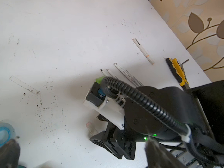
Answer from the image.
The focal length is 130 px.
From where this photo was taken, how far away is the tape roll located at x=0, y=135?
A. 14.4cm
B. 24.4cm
B
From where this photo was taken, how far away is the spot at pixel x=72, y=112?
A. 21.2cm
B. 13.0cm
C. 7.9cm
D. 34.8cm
D
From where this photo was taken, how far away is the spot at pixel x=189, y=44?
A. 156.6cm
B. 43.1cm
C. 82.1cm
C
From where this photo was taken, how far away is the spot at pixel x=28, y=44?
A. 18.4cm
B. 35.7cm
B
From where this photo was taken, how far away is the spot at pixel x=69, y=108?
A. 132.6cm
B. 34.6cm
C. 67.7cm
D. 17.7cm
B
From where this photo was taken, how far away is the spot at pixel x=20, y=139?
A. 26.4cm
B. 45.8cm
A
